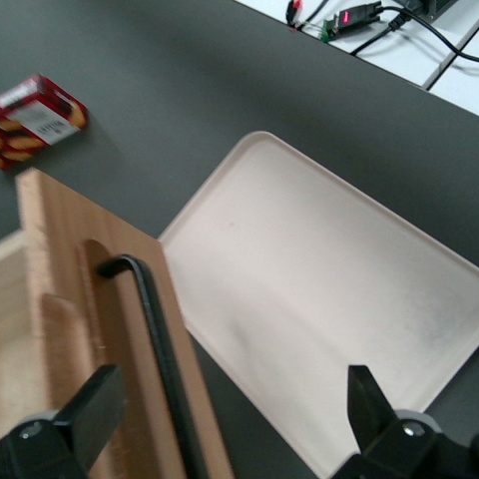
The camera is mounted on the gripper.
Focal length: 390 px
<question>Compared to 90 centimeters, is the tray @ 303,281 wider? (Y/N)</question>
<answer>N</answer>
